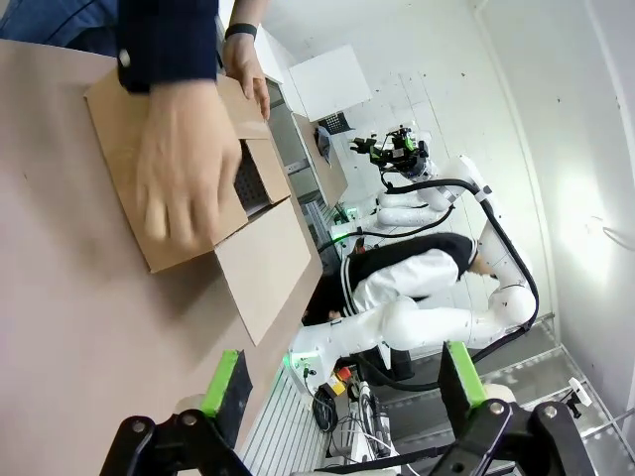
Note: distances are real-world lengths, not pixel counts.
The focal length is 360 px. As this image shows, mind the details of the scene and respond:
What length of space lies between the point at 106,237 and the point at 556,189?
3460 millimetres

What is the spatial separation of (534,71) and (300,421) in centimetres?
298.1

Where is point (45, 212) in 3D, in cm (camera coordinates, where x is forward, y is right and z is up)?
(27.7, -26.2, 3.0)

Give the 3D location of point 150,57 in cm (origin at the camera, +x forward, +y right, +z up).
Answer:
(25.7, -14.3, 16.0)

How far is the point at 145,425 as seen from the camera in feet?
0.311

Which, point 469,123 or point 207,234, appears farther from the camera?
point 469,123

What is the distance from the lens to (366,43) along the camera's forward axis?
9.802 ft

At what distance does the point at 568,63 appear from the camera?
185.3cm

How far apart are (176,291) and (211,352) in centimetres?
9.9

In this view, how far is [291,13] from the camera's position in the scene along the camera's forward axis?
7.528 ft

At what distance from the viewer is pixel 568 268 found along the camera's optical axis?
117.89 inches

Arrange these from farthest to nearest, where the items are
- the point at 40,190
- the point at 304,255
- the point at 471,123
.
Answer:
the point at 471,123 → the point at 304,255 → the point at 40,190

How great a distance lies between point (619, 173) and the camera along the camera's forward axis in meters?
1.779

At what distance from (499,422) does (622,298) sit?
3.144m

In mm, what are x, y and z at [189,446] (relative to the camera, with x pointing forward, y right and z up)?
(91, -38, -61)

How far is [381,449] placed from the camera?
3.666 ft

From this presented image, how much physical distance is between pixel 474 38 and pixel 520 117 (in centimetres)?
87.1

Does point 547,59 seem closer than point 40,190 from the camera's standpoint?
No

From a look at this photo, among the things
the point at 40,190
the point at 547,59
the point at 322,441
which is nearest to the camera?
the point at 40,190

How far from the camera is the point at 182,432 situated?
9.7 centimetres

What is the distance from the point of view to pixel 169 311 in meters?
0.416

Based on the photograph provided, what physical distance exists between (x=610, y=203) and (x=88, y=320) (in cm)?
294.8

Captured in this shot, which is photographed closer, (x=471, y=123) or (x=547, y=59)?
(x=547, y=59)
